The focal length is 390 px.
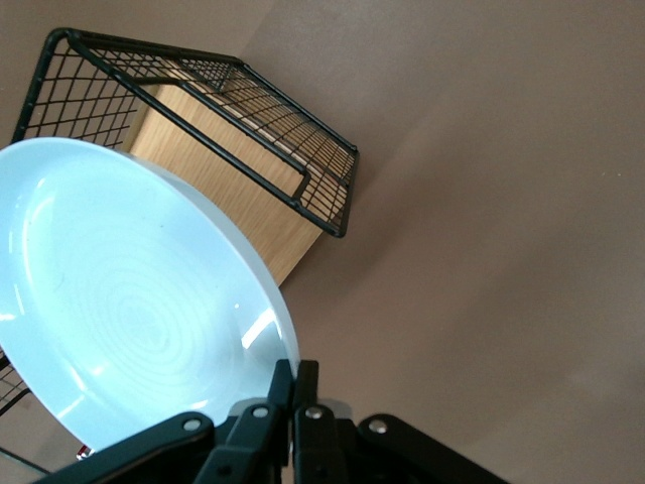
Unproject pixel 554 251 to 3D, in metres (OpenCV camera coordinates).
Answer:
(0.263, 0.009, 0.443)

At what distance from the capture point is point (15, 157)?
0.145 m

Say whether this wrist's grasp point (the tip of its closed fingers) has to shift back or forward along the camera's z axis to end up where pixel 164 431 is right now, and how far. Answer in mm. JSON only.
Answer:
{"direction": "back", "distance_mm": 56}

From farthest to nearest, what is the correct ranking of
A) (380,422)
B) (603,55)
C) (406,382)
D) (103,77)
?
(406,382)
(103,77)
(603,55)
(380,422)

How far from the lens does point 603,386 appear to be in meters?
0.506

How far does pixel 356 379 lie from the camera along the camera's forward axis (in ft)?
1.796

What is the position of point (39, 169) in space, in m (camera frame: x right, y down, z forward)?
(-0.114, -0.029, 0.154)

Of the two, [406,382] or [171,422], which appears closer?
[171,422]

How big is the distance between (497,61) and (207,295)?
1.190 feet

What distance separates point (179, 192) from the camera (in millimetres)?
132

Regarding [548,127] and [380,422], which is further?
[548,127]

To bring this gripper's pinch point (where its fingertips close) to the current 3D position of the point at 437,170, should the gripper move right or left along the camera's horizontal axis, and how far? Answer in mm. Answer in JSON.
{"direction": "right", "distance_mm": 133}

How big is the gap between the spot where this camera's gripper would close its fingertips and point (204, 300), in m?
0.054

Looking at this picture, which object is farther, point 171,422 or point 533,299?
point 533,299

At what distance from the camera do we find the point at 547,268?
452 mm

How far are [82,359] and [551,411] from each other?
574mm

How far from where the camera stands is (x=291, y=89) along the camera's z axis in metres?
0.407

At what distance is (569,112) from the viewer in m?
0.386

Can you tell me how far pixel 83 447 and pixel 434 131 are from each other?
75.6 centimetres

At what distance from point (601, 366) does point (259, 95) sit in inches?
20.65

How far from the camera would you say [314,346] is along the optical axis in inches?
20.97

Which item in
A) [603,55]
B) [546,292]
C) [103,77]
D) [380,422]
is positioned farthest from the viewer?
[546,292]

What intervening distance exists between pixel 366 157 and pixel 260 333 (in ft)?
1.002

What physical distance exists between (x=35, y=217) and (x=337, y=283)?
355mm

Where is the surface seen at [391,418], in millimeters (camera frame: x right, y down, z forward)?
(19, 50, 112)

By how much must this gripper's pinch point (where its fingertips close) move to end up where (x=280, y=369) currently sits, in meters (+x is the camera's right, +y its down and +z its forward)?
(-0.006, -0.012, -0.016)

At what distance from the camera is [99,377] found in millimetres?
205
